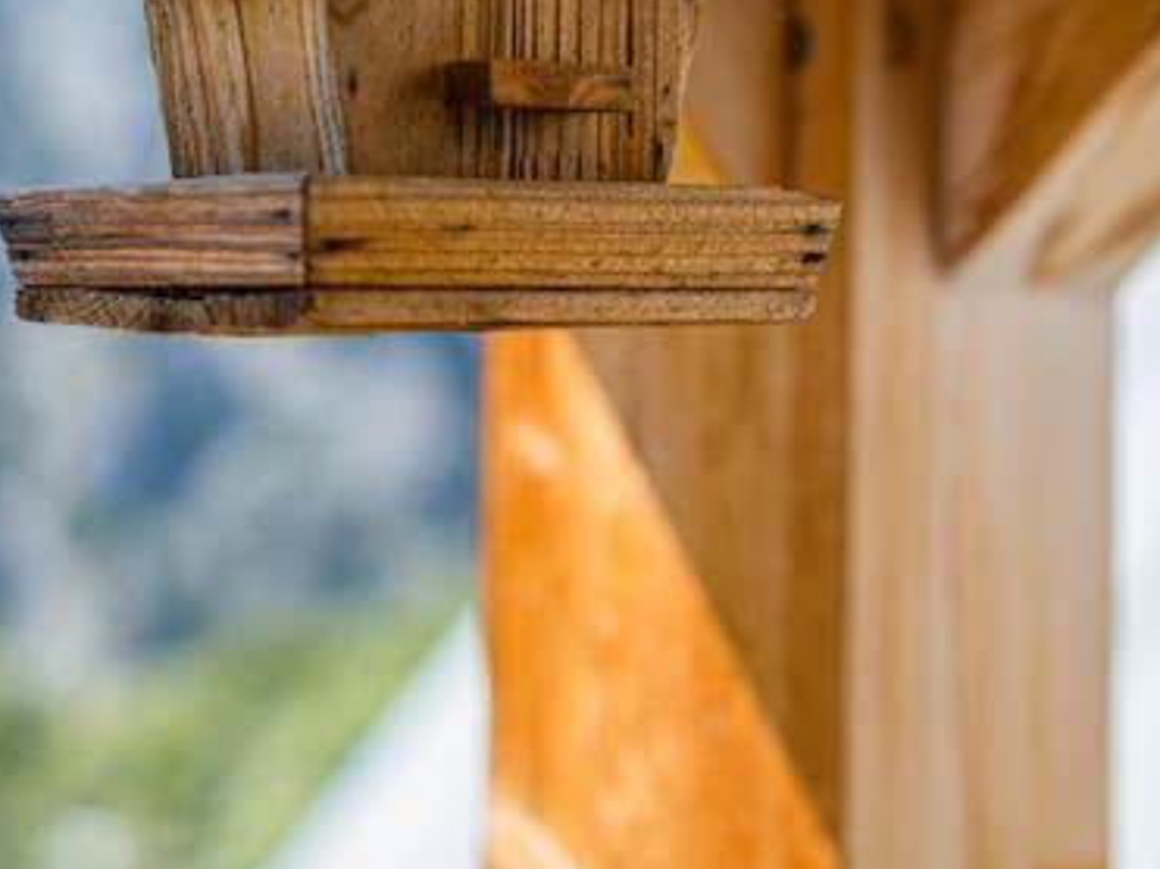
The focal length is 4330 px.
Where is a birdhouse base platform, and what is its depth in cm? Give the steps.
Location: (411, 251)
Edge pixels: (10, 257), (823, 251)
Apparent size = sqrt((823 - 10)^2 + (257 - 251)^2) = 813 px
Physical size ≈ 22.1 cm
Depth = focal length * physical size / apparent size = 4330 * 22.1 / 813 = 117.7 cm
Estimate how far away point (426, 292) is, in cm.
115.5
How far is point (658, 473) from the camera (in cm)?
162.0
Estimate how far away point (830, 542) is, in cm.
156.9
